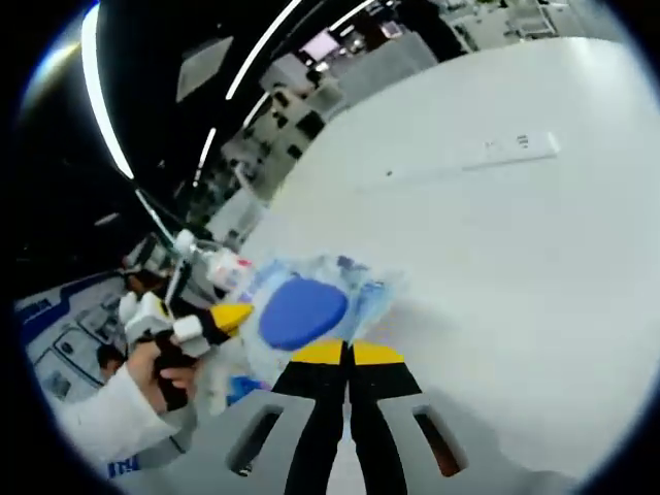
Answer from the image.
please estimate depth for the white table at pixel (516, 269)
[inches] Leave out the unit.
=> 4.8
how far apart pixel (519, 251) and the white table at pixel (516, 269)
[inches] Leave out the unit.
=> 0.6
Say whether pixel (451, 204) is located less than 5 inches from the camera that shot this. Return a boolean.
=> False
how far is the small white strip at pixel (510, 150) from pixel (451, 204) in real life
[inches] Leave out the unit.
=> 4.1
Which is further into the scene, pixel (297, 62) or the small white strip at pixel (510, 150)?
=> pixel (297, 62)
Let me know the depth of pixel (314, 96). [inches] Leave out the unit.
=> 87.2
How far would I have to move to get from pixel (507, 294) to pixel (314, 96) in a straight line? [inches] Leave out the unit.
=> 110.3
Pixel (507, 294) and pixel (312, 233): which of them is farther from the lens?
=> pixel (312, 233)
